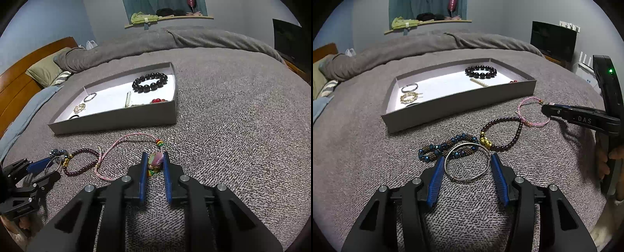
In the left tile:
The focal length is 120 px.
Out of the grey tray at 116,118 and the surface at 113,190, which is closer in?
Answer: The surface at 113,190.
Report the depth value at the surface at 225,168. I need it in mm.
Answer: Its depth is about 89 mm.
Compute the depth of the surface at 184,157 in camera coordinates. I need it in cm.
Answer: The depth is 11.5 cm.
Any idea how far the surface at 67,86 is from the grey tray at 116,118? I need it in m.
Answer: 0.705 m
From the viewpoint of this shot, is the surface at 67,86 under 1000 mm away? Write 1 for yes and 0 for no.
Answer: 1
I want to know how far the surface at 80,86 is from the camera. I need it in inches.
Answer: The depth is 18.6 in.
